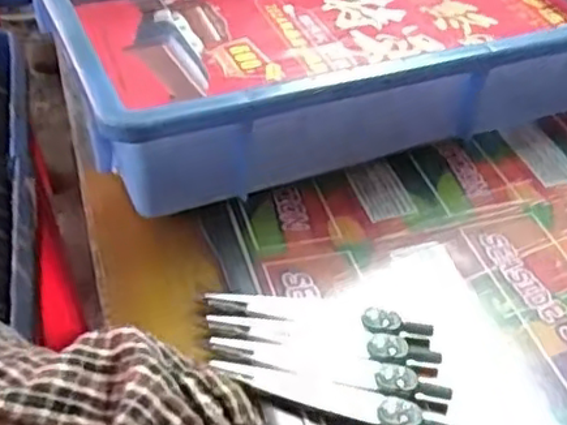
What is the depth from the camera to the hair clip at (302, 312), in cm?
36.9
